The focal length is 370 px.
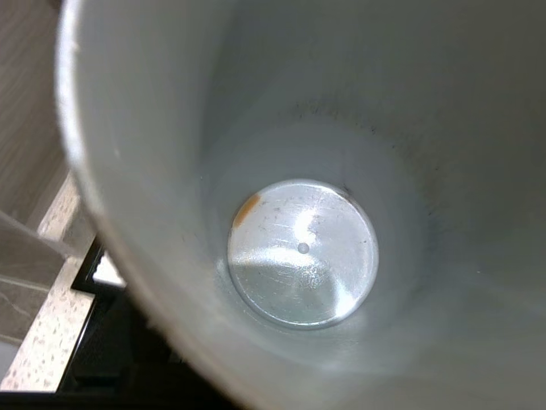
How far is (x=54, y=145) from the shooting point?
10.45 inches

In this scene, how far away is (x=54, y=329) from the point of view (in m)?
0.271

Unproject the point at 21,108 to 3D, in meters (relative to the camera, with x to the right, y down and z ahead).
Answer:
(-0.155, -0.060, 0.234)

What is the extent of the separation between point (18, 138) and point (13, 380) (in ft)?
0.545

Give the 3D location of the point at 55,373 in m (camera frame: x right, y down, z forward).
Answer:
(-0.150, 0.116, 0.258)

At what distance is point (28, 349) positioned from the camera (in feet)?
0.877

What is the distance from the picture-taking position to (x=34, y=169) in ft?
0.827

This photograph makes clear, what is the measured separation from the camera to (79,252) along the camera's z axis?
27.8 centimetres

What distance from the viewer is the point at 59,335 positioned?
26.8cm

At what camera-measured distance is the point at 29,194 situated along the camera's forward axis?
251 millimetres

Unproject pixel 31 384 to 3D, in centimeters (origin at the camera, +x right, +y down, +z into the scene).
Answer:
(-16.5, 12.2, 25.6)

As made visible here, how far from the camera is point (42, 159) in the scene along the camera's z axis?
0.257 metres

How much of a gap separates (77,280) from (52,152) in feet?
0.343

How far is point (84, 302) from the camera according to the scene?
277mm
